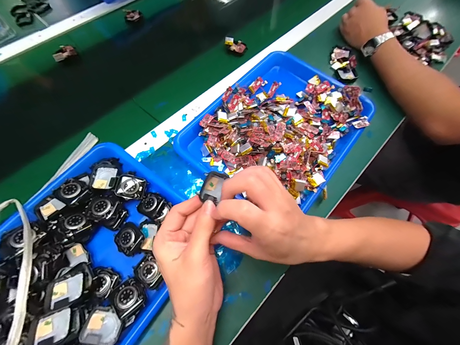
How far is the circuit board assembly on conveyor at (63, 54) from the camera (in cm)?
45.4
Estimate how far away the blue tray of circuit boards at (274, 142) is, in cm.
35.6
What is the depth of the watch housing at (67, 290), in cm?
24.8
